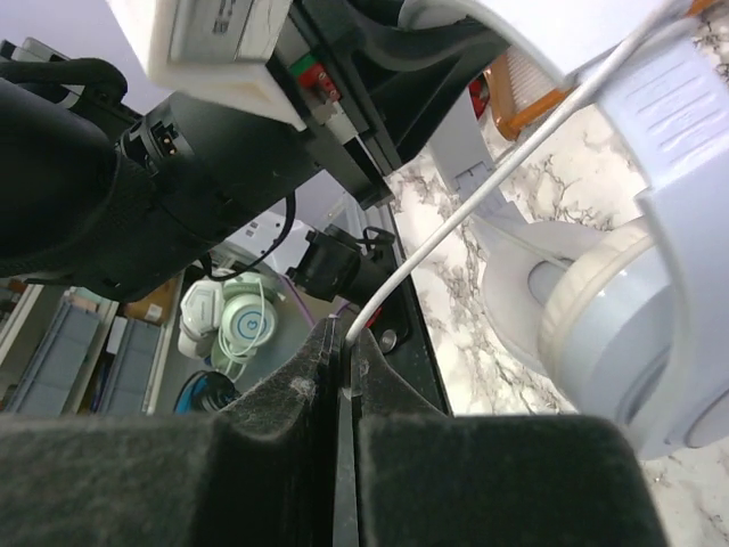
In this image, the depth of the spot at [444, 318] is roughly 51 centimetres.
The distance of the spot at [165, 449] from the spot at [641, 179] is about 45 centimetres.
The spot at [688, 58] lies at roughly 9 centimetres from the camera.
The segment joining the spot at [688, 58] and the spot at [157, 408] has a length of 235 centimetres.
